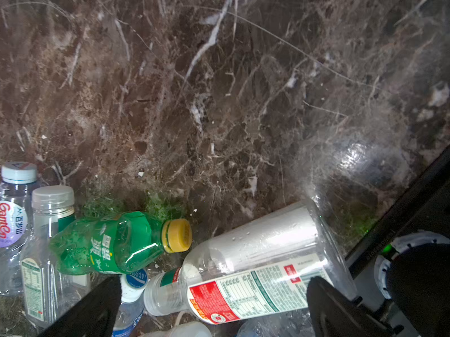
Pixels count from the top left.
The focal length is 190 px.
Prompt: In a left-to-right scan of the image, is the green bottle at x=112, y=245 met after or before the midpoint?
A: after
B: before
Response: B: before

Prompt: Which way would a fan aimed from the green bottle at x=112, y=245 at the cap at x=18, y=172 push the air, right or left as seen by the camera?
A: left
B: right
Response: A: left

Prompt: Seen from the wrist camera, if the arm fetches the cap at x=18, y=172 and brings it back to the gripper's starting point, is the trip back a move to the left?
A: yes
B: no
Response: B: no

